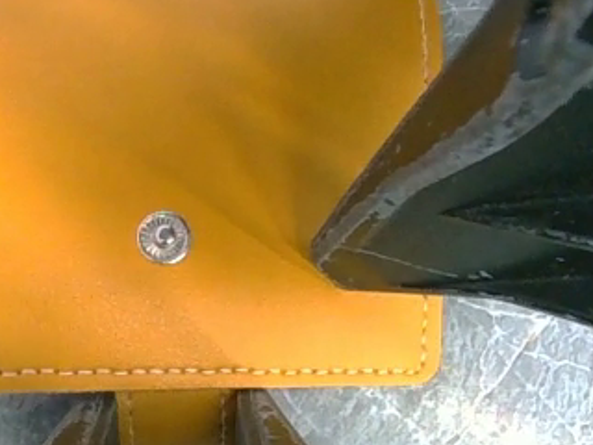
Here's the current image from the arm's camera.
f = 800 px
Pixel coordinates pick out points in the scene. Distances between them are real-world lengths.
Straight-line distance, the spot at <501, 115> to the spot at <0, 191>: 8.5 centimeters.
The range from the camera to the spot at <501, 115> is 7.3 centimeters.
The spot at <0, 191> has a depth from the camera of 12.7 centimeters.
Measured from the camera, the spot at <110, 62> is 13.7 centimeters away.
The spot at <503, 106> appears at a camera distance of 7.2 centimeters.
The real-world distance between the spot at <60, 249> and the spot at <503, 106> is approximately 8.0 centimeters.
